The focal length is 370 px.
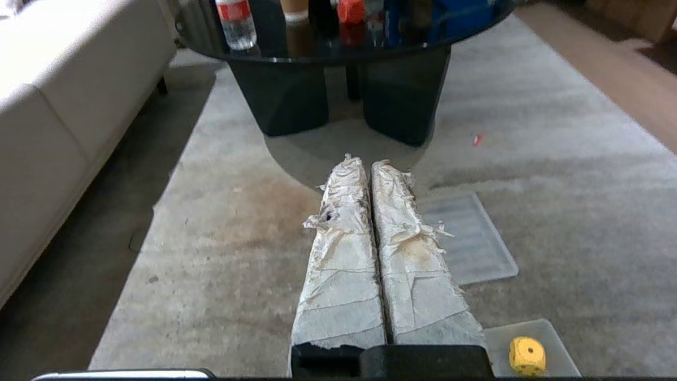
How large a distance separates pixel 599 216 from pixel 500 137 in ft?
1.280

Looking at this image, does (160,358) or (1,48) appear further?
(1,48)

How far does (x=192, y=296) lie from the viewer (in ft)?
2.771

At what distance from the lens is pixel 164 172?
1.205 metres

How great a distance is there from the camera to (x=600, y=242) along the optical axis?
0.871 metres

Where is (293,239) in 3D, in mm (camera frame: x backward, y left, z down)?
(-948, 123, 131)

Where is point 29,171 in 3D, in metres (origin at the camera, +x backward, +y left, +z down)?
(-0.775, 0.681, -0.042)

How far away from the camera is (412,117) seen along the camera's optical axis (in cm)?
110.7

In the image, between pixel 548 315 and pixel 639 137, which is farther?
pixel 639 137

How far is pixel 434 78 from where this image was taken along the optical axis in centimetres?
98.1

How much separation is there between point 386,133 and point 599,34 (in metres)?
1.338

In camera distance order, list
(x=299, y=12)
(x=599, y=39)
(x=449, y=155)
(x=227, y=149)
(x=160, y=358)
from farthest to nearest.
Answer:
(x=599, y=39), (x=227, y=149), (x=449, y=155), (x=299, y=12), (x=160, y=358)

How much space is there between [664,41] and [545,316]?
5.397 ft

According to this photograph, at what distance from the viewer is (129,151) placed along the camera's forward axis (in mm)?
1316

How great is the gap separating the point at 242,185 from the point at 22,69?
600 mm

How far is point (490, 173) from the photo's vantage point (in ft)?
3.530

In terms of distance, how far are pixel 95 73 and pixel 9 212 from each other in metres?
0.476

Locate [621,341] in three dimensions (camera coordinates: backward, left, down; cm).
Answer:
(-69.9, -55.2, 29.6)

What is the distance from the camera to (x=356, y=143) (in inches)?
48.69

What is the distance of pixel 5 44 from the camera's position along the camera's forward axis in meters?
0.981

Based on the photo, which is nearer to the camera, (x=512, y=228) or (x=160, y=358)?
(x=160, y=358)

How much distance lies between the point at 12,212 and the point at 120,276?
0.900 ft

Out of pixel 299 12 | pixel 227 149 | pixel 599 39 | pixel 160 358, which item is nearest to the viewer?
pixel 160 358
